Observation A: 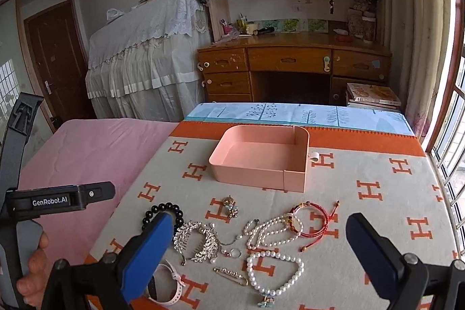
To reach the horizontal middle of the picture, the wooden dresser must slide left.
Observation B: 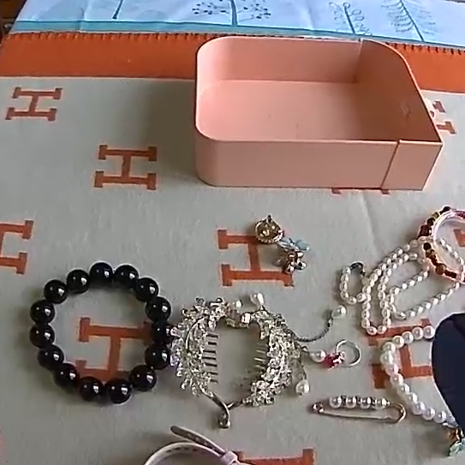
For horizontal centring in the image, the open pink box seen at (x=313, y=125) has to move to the left.
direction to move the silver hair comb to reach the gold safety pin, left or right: right
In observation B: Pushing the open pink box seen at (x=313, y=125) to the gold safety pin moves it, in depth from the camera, closer
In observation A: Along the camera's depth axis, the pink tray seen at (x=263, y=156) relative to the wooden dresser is closer.
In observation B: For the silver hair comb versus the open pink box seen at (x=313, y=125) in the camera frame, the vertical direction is down.
